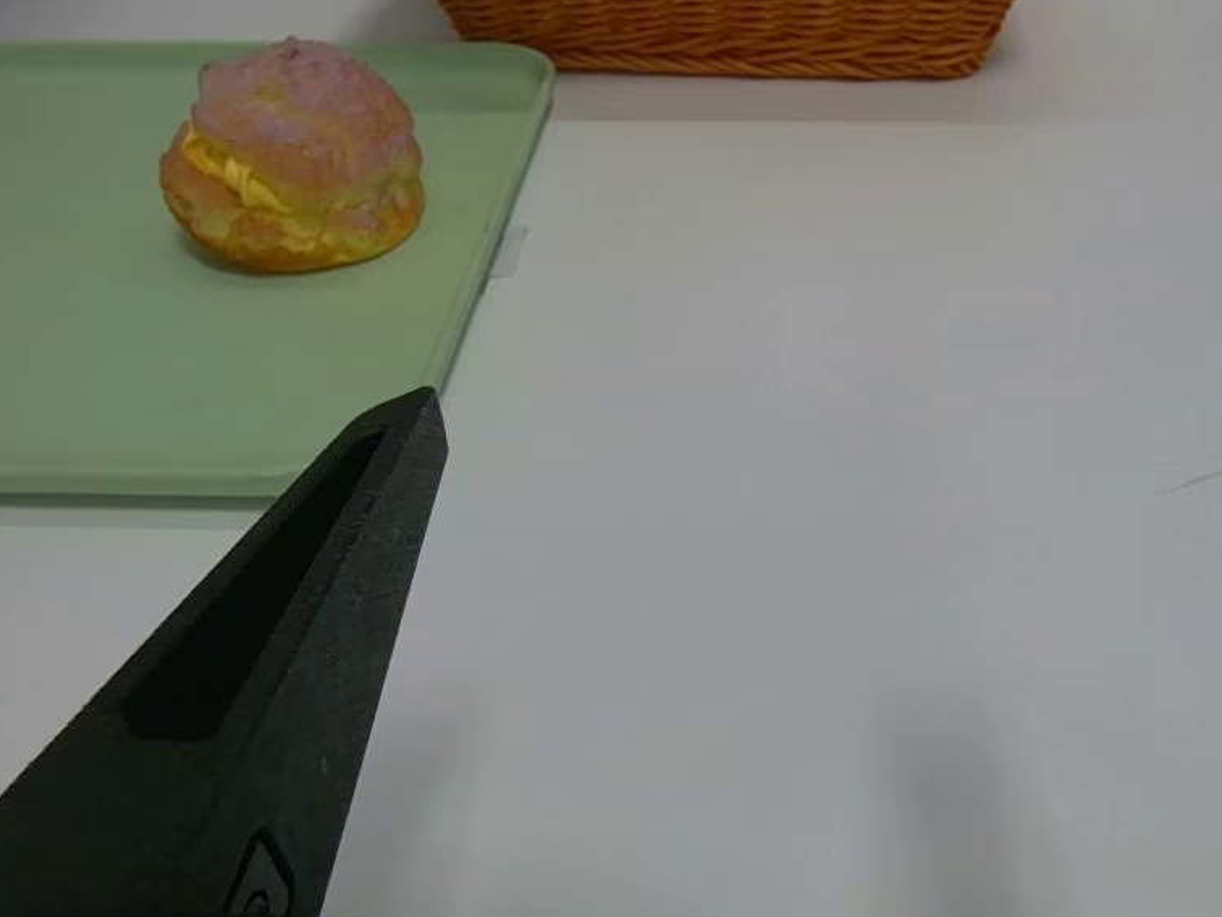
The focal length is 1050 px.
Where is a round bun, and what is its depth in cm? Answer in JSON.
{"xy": [291, 165], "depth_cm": 31.4}
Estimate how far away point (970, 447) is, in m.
0.279
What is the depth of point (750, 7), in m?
0.423
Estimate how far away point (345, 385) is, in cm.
29.5
